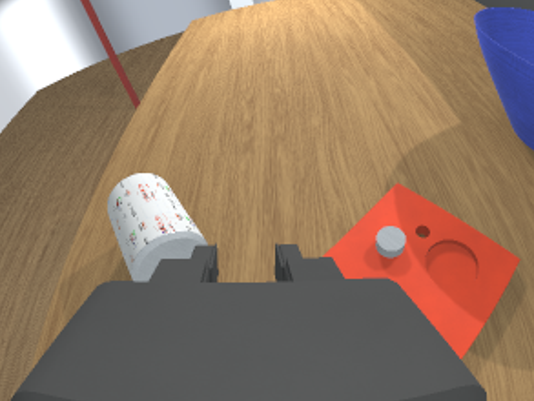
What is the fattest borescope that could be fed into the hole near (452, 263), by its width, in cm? 5
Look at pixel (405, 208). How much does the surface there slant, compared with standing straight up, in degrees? 90
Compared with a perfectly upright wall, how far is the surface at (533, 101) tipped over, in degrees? 26
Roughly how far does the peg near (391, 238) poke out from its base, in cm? 1
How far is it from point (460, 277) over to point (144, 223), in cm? 27
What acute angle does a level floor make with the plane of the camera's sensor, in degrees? 44
